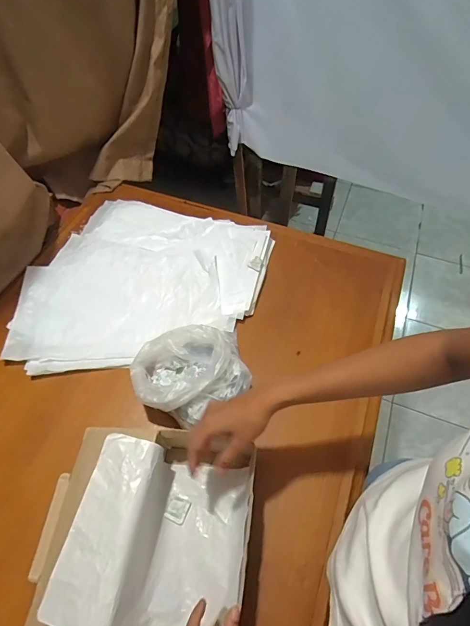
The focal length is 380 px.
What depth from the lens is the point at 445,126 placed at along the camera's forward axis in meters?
1.064

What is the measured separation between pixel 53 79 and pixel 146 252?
373mm

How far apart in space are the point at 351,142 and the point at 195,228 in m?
0.737

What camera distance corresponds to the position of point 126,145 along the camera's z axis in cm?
95.0

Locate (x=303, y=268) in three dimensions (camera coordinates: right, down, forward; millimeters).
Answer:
(149, -99, 816)

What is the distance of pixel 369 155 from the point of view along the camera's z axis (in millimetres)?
1321

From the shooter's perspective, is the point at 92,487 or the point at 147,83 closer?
the point at 92,487

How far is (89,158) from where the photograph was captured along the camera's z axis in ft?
3.060

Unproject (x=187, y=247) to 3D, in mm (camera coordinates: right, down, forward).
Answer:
(-101, -141, 807)

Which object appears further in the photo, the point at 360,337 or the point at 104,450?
the point at 360,337

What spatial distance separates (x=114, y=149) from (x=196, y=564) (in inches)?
35.22

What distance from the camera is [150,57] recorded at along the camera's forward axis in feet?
2.732

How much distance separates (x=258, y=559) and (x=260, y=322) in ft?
1.259

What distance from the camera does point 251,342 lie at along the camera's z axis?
28.67 inches

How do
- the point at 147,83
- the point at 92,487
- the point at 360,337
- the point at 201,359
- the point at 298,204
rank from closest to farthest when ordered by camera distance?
the point at 92,487 < the point at 201,359 < the point at 360,337 < the point at 147,83 < the point at 298,204

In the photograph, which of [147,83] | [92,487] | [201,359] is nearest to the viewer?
[92,487]

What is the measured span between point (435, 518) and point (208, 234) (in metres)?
0.682

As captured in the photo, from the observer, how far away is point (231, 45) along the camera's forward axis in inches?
34.12

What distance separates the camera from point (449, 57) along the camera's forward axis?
30.69 inches

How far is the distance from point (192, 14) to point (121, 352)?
1.103 meters

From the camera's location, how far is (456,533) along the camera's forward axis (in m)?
0.231

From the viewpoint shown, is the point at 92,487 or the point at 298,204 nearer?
the point at 92,487

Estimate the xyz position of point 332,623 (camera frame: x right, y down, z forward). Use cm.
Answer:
(9.4, 29.8, 37.7)
